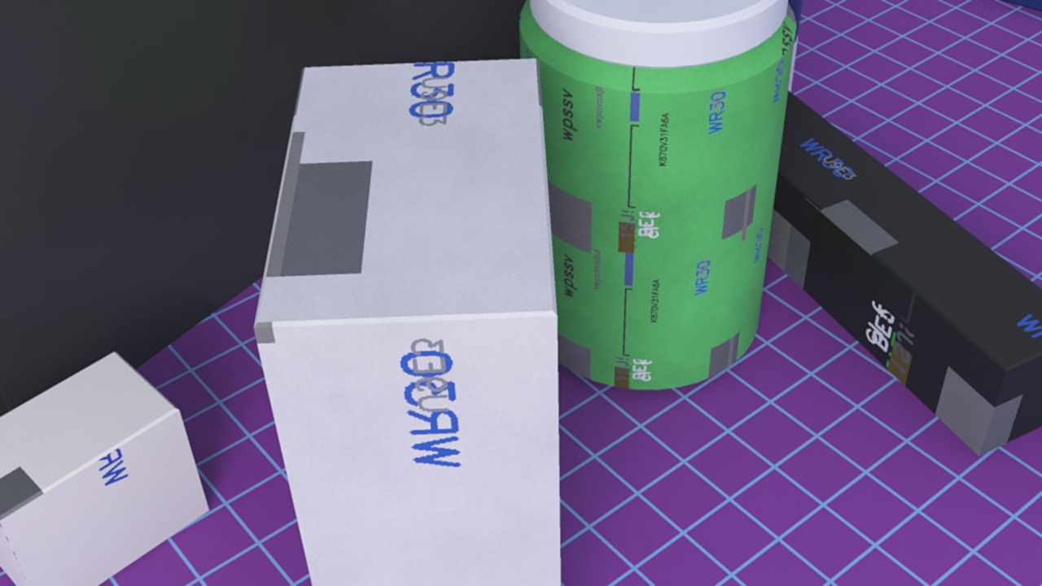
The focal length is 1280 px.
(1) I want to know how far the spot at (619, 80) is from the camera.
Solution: 37.5 centimeters
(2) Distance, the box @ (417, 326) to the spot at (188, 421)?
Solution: 21.8 centimeters
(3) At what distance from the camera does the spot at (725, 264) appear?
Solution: 42.4 centimeters
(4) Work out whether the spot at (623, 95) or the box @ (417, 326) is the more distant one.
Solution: The spot at (623, 95)
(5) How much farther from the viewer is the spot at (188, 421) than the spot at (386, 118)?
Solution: 13.6 centimeters
